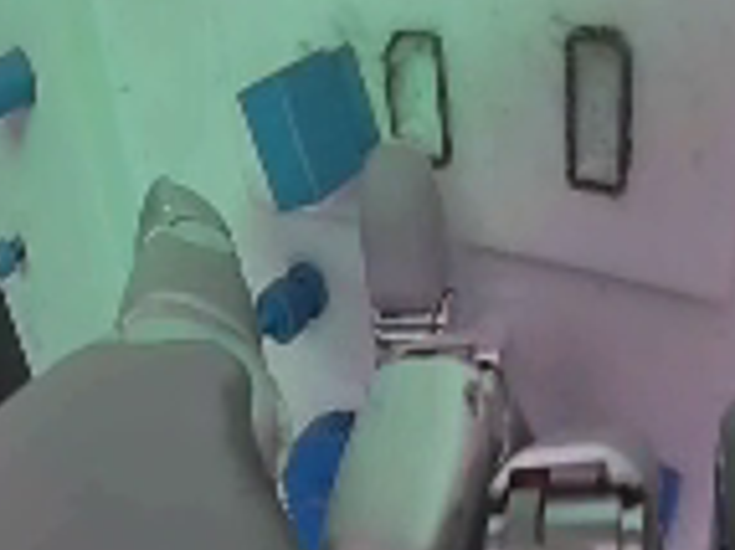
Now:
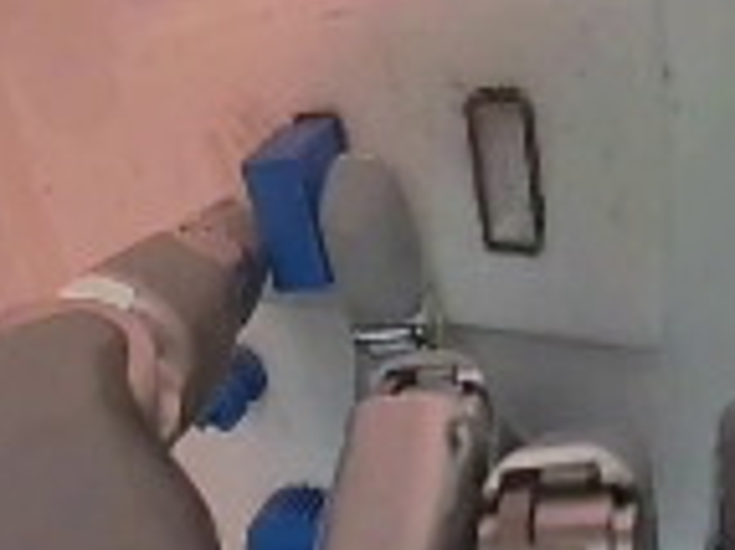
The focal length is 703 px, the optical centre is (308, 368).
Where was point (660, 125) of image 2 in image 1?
out of view
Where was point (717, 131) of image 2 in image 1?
out of view
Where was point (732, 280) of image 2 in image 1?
out of view
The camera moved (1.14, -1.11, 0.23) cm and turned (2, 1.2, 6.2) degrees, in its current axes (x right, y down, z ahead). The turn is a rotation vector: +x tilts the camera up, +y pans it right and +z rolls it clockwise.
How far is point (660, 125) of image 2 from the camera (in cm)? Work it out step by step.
Same point in image 1: out of view, so can't triangulate
Depth by eye: about 10.2 cm
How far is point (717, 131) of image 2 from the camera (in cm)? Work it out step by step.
Same point in image 1: out of view, so can't triangulate
Depth by eye: about 9.9 cm
